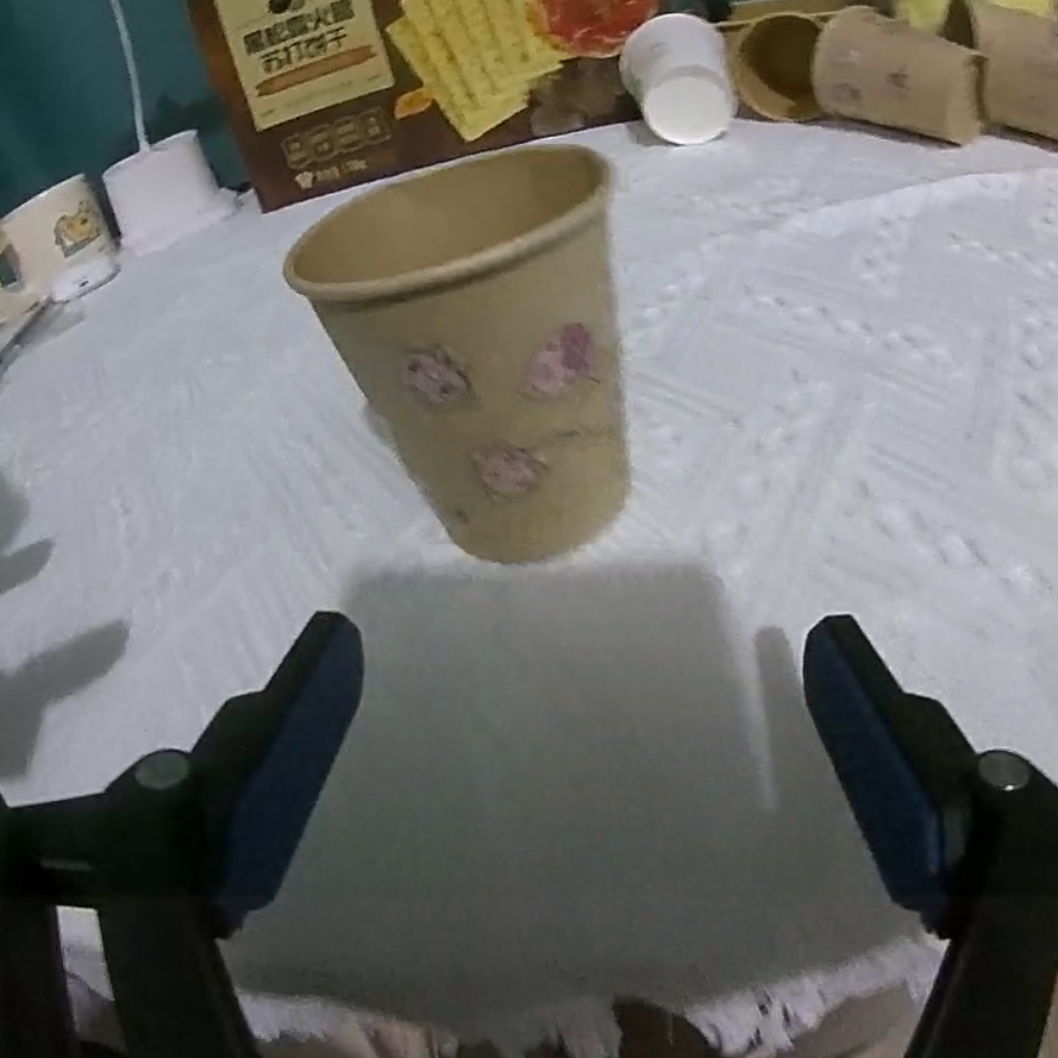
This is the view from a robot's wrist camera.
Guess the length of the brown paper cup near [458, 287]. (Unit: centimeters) About 10.2 centimeters, I think.
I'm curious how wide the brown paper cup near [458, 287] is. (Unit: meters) That'd be about 0.059 meters.
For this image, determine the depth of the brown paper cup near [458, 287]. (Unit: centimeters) It's roughly 13.1 centimeters from the lens.
